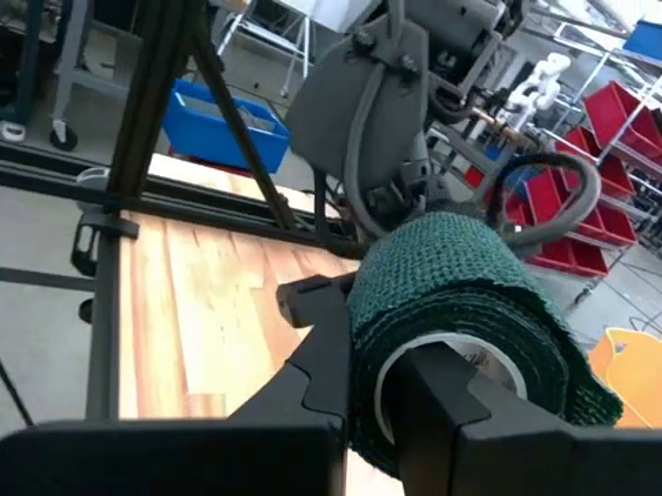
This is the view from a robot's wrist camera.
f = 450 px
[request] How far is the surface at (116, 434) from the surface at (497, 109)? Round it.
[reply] About 12 ft.
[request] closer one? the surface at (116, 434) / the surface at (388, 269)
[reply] The surface at (116, 434).
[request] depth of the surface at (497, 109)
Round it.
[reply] About 11 ft.
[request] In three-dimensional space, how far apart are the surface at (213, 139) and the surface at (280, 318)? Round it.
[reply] About 5 ft.
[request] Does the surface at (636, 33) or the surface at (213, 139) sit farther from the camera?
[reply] The surface at (636, 33).
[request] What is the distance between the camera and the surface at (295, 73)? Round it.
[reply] About 16 ft.
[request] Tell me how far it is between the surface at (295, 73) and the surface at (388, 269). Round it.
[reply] About 17 ft.
